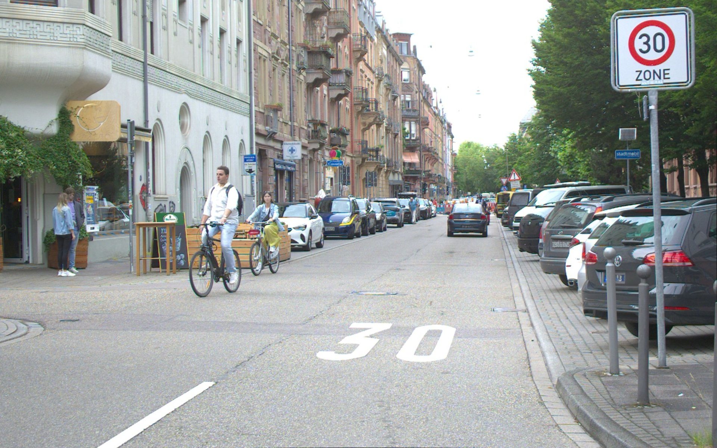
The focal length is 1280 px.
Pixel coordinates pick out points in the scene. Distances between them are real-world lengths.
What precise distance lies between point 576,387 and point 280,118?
43.6 m

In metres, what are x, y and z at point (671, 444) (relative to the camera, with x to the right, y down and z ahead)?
(1.84, 1.31, 7.48)

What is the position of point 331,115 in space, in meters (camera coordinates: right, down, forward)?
(-1.35, -5.60, 69.81)

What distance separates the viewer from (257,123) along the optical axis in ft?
159

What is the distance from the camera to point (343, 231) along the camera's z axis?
48967 millimetres

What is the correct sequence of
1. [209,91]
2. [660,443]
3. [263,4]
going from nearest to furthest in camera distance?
[660,443]
[209,91]
[263,4]

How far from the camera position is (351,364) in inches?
470

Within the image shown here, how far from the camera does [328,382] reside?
1087 cm

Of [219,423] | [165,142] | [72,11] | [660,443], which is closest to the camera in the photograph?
[660,443]

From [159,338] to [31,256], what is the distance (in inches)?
611

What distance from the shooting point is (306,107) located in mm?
60267

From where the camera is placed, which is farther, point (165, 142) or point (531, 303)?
point (165, 142)

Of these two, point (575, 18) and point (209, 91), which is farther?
point (575, 18)

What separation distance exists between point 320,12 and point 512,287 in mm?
43546

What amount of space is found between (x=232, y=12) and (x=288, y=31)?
38.5ft

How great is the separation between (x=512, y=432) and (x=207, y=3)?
33.7m

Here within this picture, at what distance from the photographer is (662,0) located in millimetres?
32041

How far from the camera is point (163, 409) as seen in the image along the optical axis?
933 cm

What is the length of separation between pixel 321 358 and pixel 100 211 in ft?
54.8

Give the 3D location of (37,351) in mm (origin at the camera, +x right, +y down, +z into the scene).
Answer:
(-3233, 1337, 12987)

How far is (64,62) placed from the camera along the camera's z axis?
86.8ft

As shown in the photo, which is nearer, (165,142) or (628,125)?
(165,142)

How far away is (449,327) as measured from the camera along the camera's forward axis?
15.9 metres
